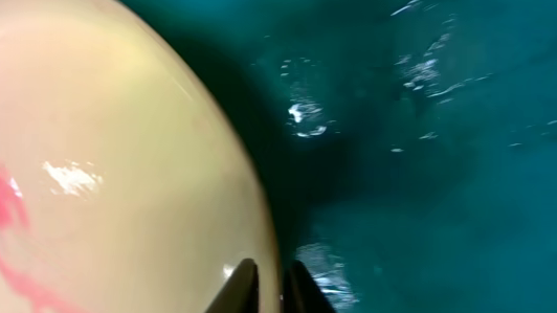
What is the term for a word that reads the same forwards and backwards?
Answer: Such a word is called a palindrome.
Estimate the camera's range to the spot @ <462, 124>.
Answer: Roughly 10.4 centimetres
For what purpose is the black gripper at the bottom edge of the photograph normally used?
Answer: It is normally used to grasp and hold objects.
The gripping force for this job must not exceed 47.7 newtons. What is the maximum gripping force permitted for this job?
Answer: 47.7 newtons
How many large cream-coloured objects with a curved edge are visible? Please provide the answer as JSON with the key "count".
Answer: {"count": 1}
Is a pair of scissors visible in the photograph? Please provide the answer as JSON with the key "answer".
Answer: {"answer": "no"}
